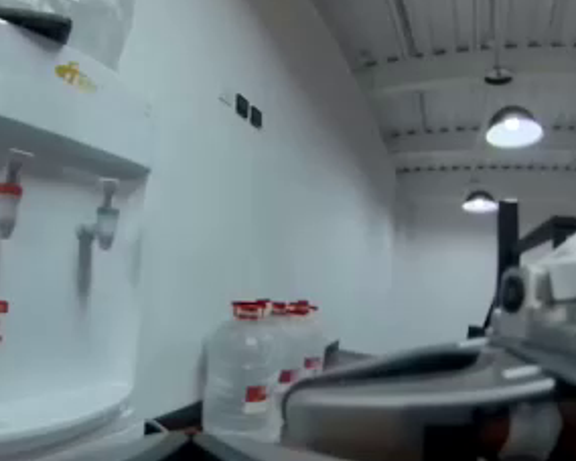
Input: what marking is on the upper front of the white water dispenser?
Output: there's a small yellow logo on it.
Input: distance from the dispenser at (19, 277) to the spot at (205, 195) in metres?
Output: 0.917
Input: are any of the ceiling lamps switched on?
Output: yes, they're lit
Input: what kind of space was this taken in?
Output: an indoor room with white walls
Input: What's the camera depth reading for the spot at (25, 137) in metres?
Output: 0.210
